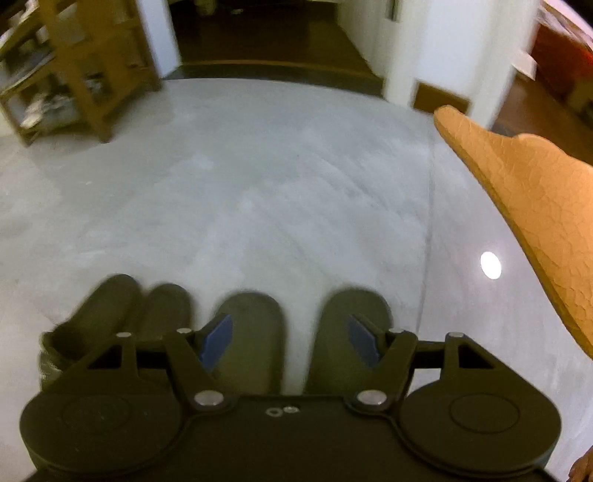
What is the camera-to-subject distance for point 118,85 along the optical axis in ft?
1.783

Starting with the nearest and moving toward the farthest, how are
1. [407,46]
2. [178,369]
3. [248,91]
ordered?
1. [178,369]
2. [407,46]
3. [248,91]

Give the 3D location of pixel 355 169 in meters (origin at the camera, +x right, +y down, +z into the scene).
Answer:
(0.109, -0.146, 0.469)

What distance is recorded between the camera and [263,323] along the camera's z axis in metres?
0.320

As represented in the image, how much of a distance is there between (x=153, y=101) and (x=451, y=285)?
2.911 ft

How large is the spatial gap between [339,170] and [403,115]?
0.267 m

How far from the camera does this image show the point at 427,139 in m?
0.515

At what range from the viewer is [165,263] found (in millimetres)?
391

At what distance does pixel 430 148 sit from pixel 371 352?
53.7cm

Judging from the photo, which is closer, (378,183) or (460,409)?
(460,409)

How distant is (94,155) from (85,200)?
6.91 inches

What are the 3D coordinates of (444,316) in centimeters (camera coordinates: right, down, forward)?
(20.7, 8.9, 33.2)

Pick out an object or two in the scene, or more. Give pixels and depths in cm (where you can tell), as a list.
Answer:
- wooden shoe rack [74,71]
- grey floor [259,178]: 46.6 cm

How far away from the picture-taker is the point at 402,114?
1.845ft

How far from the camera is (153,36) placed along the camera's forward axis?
63.1 centimetres

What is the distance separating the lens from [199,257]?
39.4 cm

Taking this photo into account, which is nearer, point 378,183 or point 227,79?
point 378,183

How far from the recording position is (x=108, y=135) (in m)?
0.579
